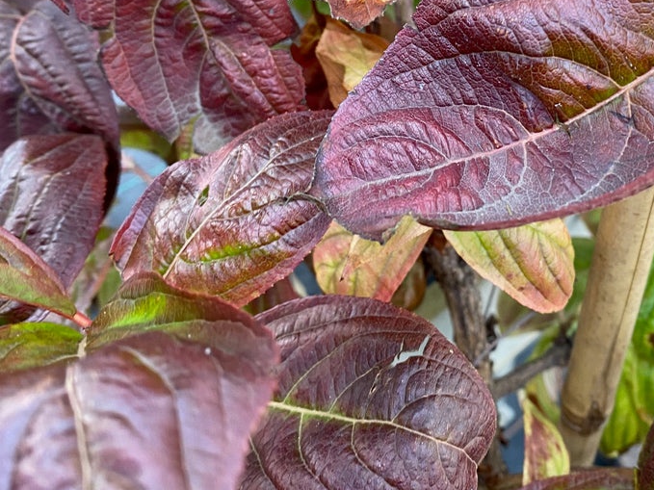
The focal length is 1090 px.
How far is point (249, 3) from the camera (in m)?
0.245
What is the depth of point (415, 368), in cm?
22.3
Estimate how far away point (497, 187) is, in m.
0.179
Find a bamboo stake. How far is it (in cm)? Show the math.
Position in the image: (610, 317)
Opposite edges: (571, 462), (643, 192)
Apparent size = sqrt((643 - 571)^2 + (462 - 192)^2) = 279 px
Physical size ≈ 7.8 cm
Distance from the camera = focal length * physical size / apparent size = 1090 * 7.8 / 279 = 30.5 cm
